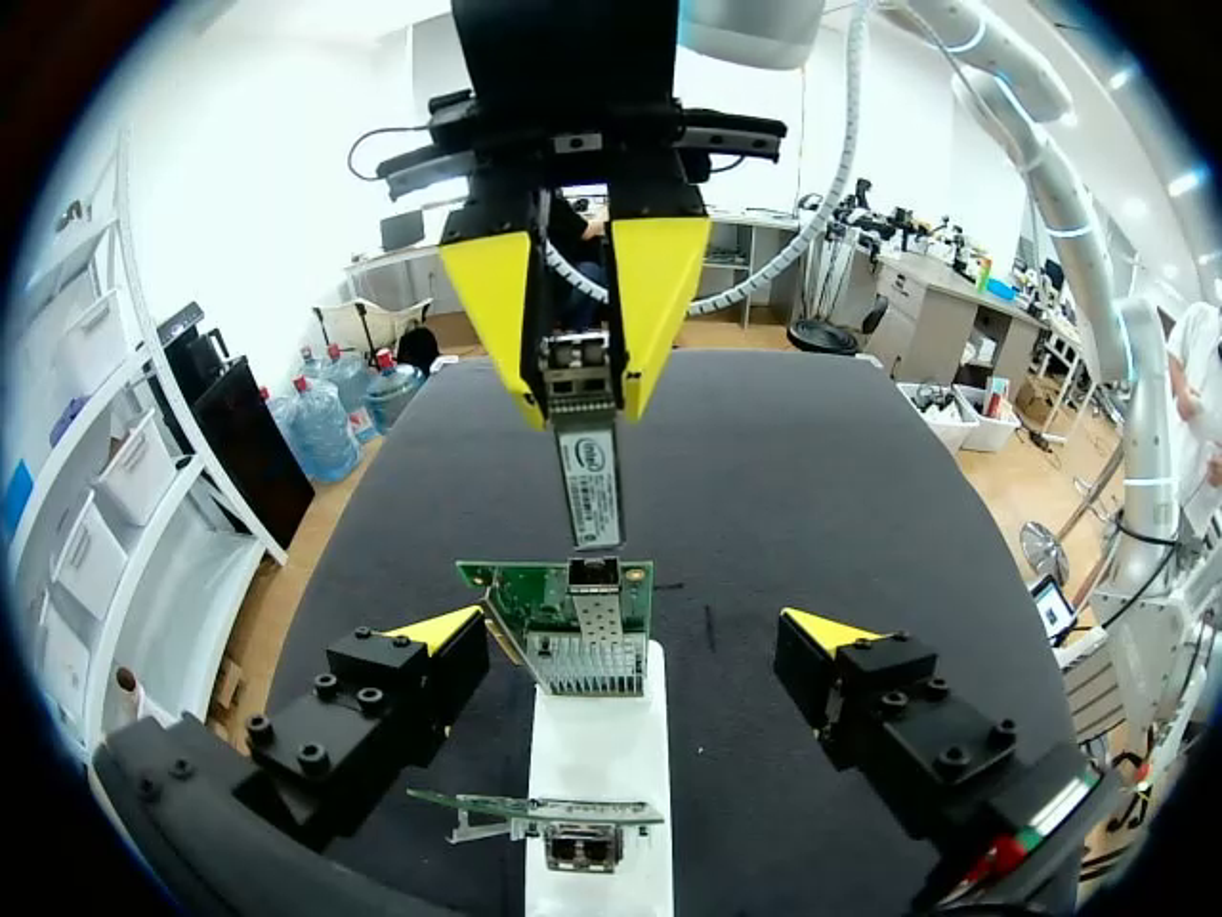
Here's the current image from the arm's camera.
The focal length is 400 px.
What width must the gripper clear to close on the white label at column 587, row 453 in cm? Digits only.

1.4

